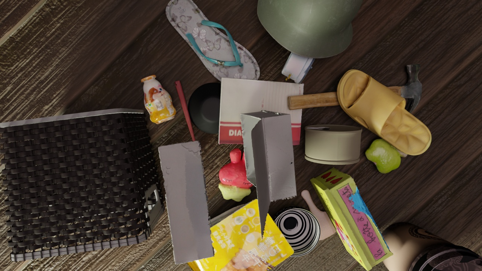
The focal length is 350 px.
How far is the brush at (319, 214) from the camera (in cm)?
88.0
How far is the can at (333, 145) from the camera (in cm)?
80.1
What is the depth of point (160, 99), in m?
0.764
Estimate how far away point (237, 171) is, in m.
0.815
